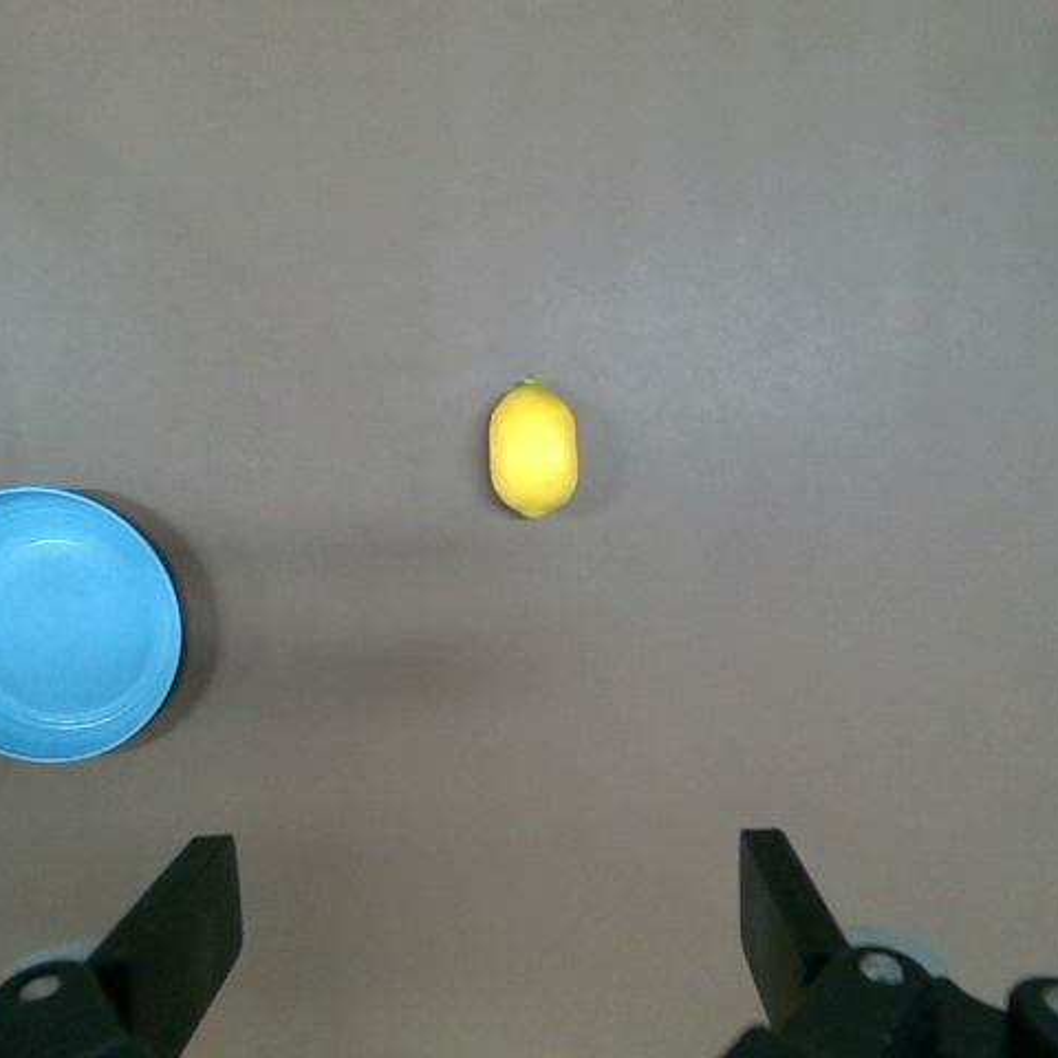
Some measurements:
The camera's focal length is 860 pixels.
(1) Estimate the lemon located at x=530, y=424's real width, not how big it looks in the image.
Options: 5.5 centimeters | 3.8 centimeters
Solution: 5.5 centimeters
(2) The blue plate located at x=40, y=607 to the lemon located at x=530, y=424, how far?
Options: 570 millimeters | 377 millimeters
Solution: 377 millimeters
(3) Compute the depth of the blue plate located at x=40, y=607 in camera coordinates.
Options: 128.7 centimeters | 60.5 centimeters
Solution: 60.5 centimeters
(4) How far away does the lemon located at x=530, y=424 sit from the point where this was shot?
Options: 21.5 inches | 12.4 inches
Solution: 21.5 inches
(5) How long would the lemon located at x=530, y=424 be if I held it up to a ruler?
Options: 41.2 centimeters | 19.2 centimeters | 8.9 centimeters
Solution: 8.9 centimeters
